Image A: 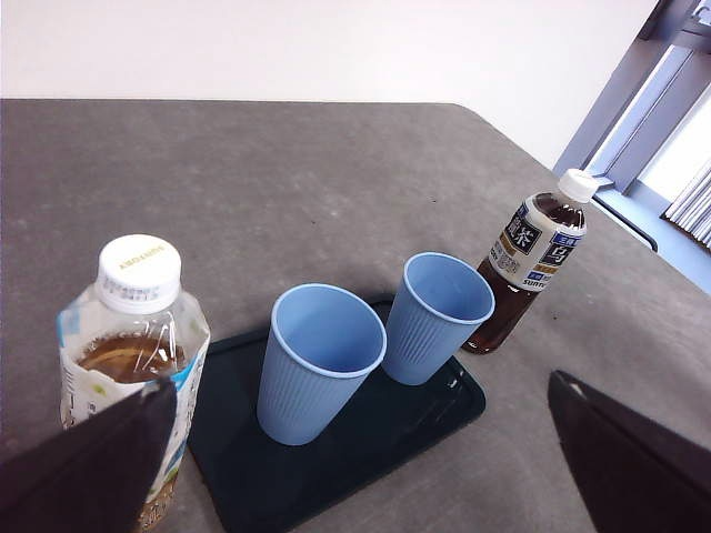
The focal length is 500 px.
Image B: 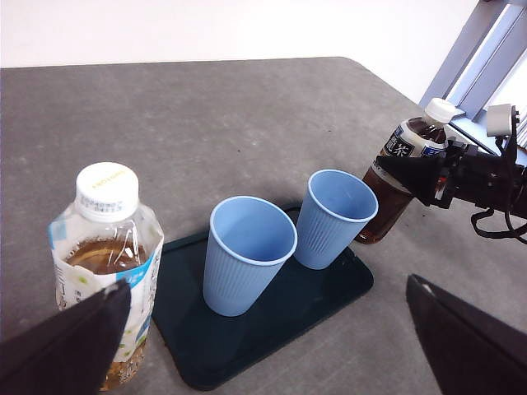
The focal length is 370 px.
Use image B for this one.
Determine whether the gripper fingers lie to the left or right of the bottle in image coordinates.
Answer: Right.
